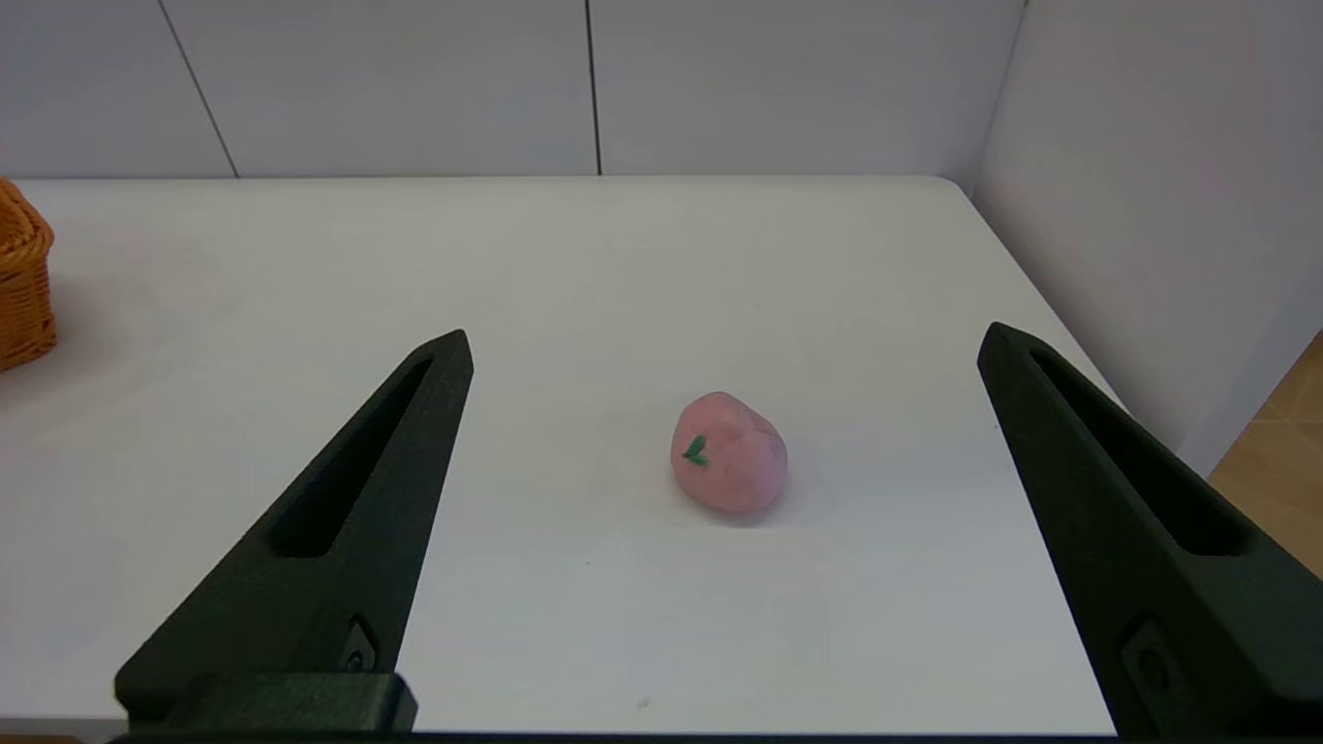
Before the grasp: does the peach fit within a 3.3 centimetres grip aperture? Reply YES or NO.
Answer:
NO
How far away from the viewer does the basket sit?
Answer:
Looks like 44.5 centimetres.
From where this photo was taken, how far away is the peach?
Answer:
Around 33.3 centimetres.
